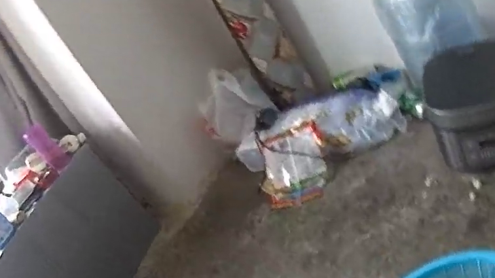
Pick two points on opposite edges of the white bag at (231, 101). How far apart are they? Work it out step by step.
Actual size ≈ 23.6 cm
Edge pixels: (206, 124), (255, 80)
Size in the image = √((255 - 206)² + (124 - 80)²) = 66 px
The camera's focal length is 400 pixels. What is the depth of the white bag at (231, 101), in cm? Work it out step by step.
Distance from the camera = focal length × actual size / size in the image = 400 × 23.6 / 66 = 143.0 cm
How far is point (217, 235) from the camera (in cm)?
115.8
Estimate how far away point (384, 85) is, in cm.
114.1
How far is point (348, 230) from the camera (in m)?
0.908
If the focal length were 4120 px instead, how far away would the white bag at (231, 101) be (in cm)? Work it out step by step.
Distance from the camera = focal length × actual size / size in the image = 4120 × 23.6 / 66 = 1473.2 cm
